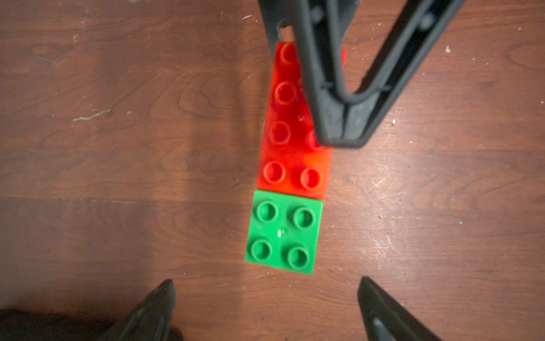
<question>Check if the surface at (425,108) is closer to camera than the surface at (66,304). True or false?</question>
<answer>true</answer>
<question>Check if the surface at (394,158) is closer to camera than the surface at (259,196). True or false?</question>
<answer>false</answer>
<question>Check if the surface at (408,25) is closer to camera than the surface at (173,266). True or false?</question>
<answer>true</answer>
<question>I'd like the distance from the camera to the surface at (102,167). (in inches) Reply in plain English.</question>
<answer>Its depth is about 9.7 inches.</answer>
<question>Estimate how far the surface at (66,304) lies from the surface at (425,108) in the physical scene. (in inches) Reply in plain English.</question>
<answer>I'd say 19.6 inches.</answer>
